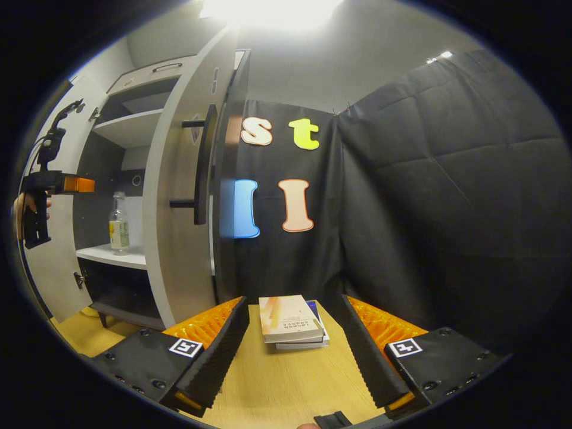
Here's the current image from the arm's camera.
Q1. need distance the point at (219, 152) to the point at (137, 210)
Report lengths in m. Round it.
A1. 0.47 m.

Q2. What depth does the camera see the point at (198, 276) at in m? Round it.
A2. 0.26 m.

Q3. Camera distance of the point at (322, 340) in m? Round it.
A3. 0.44 m.

Q4. what is distance between the point at (308, 134) and the point at (180, 179)
Report lengths in m. Round it.
A4. 1.05 m.

Q5. Estimate the camera's range to the point at (219, 152). Report lengths in m. Round it.
A5. 0.37 m.

